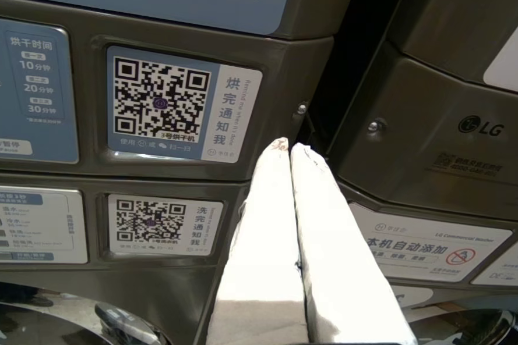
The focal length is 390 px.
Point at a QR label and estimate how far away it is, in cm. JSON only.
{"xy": [167, 226], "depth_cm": 36.1}
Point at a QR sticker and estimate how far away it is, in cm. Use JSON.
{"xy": [159, 89], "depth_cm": 25.6}
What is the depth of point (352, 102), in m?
0.336
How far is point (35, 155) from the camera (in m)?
0.275
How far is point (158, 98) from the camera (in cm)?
26.1
